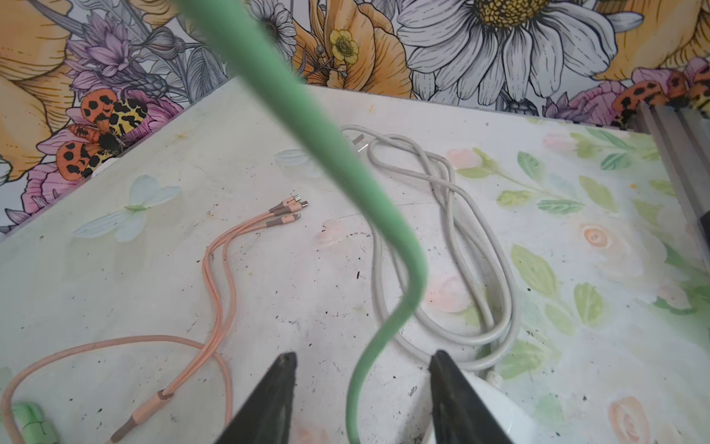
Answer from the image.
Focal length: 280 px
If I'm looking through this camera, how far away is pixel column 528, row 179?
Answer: Around 333 millimeters
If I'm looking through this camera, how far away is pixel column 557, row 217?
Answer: Around 295 millimeters
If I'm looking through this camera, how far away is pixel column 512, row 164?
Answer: Around 352 millimeters
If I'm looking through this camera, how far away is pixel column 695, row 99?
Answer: Around 380 millimeters
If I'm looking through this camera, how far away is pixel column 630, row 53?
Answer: Around 375 millimeters
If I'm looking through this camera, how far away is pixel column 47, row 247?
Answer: Around 337 millimeters
